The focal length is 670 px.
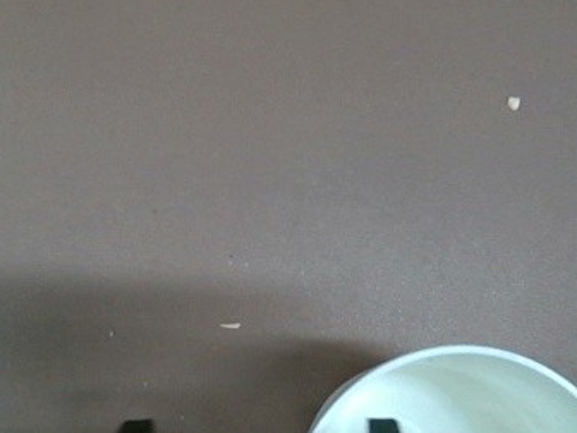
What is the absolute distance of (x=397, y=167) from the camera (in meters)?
0.232

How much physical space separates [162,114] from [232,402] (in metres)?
0.101

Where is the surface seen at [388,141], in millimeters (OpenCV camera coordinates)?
(35, -26, 234)

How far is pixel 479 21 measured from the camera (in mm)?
243

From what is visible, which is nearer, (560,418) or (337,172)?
(560,418)

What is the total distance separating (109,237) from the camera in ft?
0.735

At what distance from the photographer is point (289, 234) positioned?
22.7 cm

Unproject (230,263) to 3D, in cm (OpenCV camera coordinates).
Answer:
(-1.9, 1.6, 22.4)

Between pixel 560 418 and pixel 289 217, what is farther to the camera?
pixel 289 217

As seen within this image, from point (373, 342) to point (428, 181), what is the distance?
5.9 cm

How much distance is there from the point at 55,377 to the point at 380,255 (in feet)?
0.374

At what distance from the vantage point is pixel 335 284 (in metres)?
0.225

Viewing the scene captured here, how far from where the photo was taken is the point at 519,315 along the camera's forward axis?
0.226 meters

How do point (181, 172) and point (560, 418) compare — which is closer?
point (560, 418)

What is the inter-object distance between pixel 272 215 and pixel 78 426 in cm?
9.3

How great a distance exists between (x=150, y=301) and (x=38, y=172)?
0.058 metres

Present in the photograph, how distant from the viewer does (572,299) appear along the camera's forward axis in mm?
227

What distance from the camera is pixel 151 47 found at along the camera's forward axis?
0.236m

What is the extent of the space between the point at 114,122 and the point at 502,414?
6.12 inches

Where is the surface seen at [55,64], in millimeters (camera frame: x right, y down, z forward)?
(-82, -53, 233)

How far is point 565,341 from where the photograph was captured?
0.737 ft
